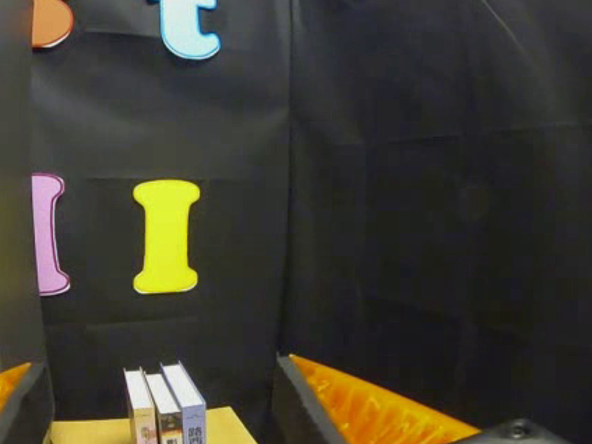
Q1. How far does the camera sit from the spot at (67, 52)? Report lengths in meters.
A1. Close to 0.837 meters.

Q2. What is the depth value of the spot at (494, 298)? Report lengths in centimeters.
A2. 66.4 centimeters from the camera.

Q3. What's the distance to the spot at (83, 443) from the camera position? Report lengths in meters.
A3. Somewhere near 0.726 meters.

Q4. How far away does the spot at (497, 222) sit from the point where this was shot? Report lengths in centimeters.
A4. Looks like 66.6 centimeters.

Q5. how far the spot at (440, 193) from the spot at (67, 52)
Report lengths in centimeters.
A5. Just about 85.0 centimeters.

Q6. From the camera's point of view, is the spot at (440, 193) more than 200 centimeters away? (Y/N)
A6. N

